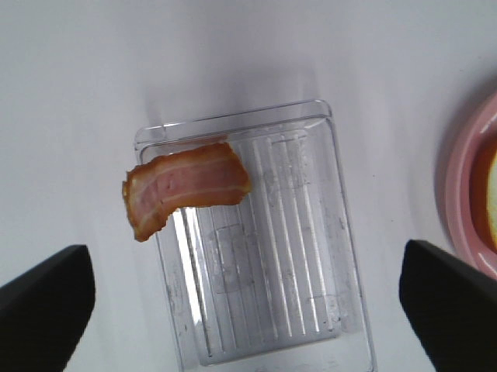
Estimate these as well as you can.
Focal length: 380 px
Going by the photo, to move the bacon to where the pink plate at pixel (471, 251) is, would you go right or left?
right
The direction from the pink plate at pixel (471, 251) to the bacon in the image: down or up?
up
